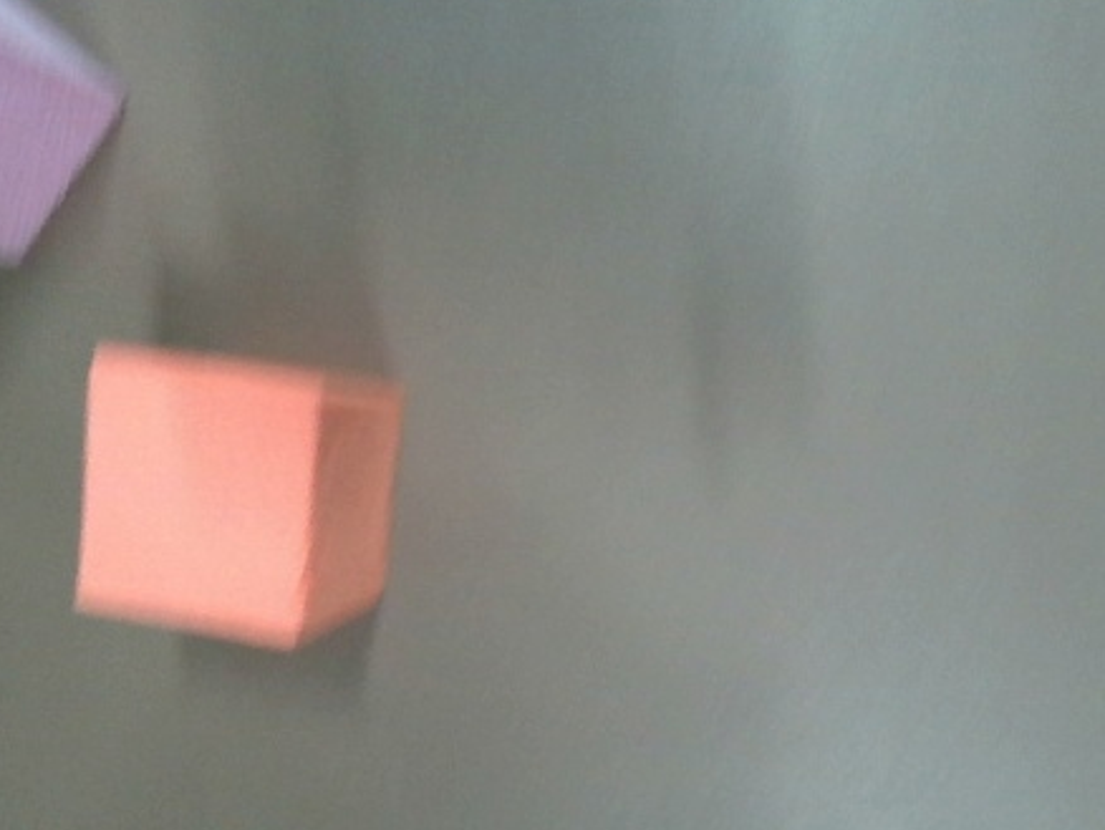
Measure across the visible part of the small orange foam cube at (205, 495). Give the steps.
Physical size ~ 8.1 cm
Edge pixels: (83, 479), (390, 521)
Size in the image = sqrt((390 - 83)**2 + (521 - 479)**2) = 310 px
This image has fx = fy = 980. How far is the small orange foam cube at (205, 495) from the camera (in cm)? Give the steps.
Depth = focal length * physical size / size in the image = 980 * 8.1 / 310 = 25.6 cm
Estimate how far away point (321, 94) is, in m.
0.278
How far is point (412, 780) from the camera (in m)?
0.307
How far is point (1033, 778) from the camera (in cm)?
28.9
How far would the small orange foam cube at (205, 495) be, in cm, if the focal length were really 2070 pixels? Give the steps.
Depth = focal length * physical size / size in the image = 2070 * 8.1 / 310 = 54.1 cm
